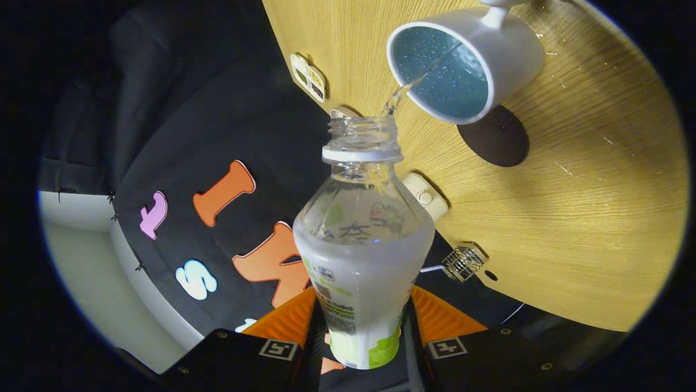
> Give a pixel on the cup, and its distance along the optical axis in cm. (Use "null" if it's out of view.)
(x=468, y=57), 14.0 cm
> Point to the dark round coaster, then give the depth in cm. (Use "null" if it's out of view.)
(x=494, y=136), 20.3 cm
> In this picture, how far from the camera is the point at (x=401, y=237)? Tell me briefly.
Close to 7.9 cm.
> How do the point at (x=412, y=315) and the point at (x=484, y=51) compare, which is closer to the camera? Tell me briefly.
Should be the point at (x=484, y=51).
> Is the bottle farther from the camera than the point at (x=422, y=103), or is it the other way around? Tell me briefly. (Use "null" if it's out of view.)
The farther one is the point at (x=422, y=103).
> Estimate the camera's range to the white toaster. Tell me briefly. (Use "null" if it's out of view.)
null
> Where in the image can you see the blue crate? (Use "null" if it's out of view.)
null
